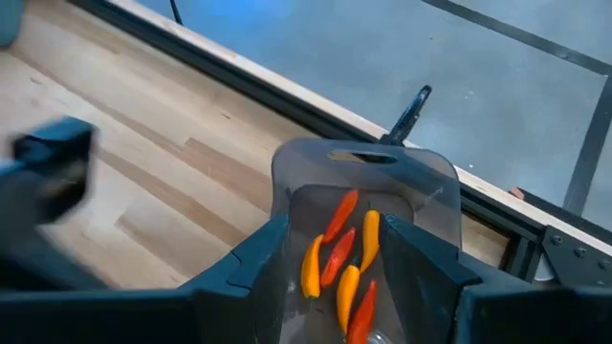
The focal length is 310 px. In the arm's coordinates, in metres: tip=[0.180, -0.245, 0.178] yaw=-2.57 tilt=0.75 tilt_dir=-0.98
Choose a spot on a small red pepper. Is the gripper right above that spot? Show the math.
Small red pepper: at (360, 328)
Where the gripper would land: (327, 269)
Gap right in the picture ~ 0.026 m
Gap up in the picture ~ -0.046 m
Picture right, in the arm's axes = (cos(yaw), sin(yaw)) = (cos(-2.57), sin(-2.57)) = (-0.841, -0.541)
Picture up, in the arm's axes = (-sin(yaw), cos(yaw)) = (0.541, -0.841)
Move = gap right * picture right + gap up * picture up = 0.026 * (-0.841, -0.541) + (-0.046) * (0.541, -0.841) = (-0.047, 0.025) m
New position = tip + move = (0.180, -0.245) + (-0.047, 0.025) = (0.133, -0.220) m
Length of the move = sqrt((-0.047)**2 + 0.025**2) = 0.053 m
Lined up (within 0.02 m)? 0.053 >= 0.02, so no
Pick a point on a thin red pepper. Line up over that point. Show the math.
Thin red pepper: at (342, 247)
Where the gripper would land: (327, 269)
Gap right in the picture ~ 0.014 m
Gap up in the picture ~ 0.018 m
Picture right, in the arm's axes = (cos(yaw), sin(yaw)) = (cos(-2.57), sin(-2.57)) = (-0.841, -0.541)
Picture up, in the arm's axes = (-sin(yaw), cos(yaw)) = (0.541, -0.841)
Move = gap right * picture right + gap up * picture up = 0.014 * (-0.841, -0.541) + 0.018 * (0.541, -0.841) = (-0.002, -0.023) m
New position = tip + move = (0.180, -0.245) + (-0.002, -0.023) = (0.178, -0.268) m
Length of the move = sqrt((-0.002)**2 + (-0.023)**2) = 0.023 m
Lined up before the move (within 0.02 m)? 0.023 >= 0.02, so no
